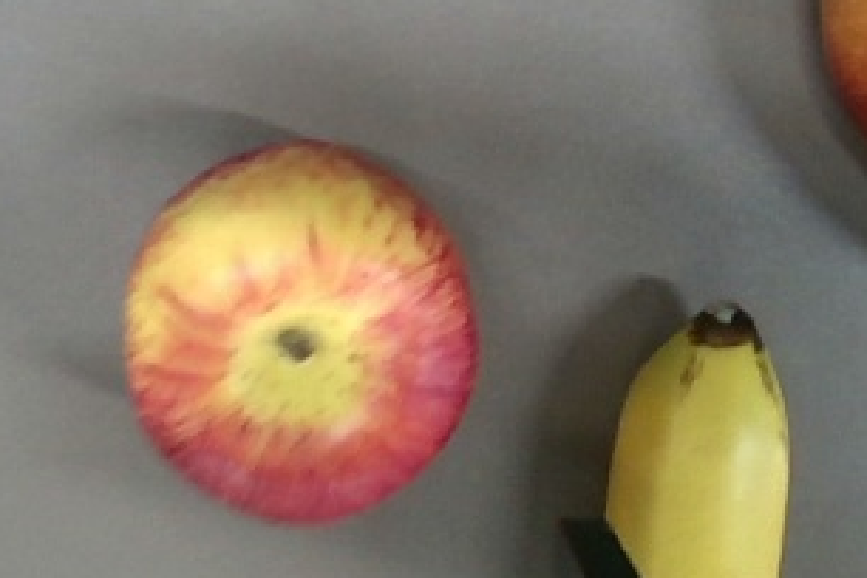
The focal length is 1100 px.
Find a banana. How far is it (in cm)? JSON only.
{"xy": [701, 466], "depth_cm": 23.7}
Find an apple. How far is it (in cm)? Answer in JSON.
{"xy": [298, 293], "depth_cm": 20.4}
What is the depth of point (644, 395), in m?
0.25
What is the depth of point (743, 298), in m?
0.27
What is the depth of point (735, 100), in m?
0.26
